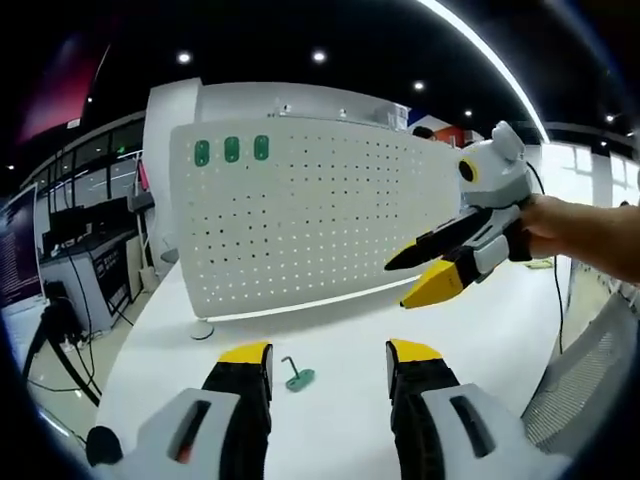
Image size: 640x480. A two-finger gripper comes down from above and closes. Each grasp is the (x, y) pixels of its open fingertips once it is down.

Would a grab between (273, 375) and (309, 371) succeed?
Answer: Yes

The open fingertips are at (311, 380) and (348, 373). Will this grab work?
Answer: No

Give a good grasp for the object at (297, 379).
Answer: [[271, 375], [311, 373]]

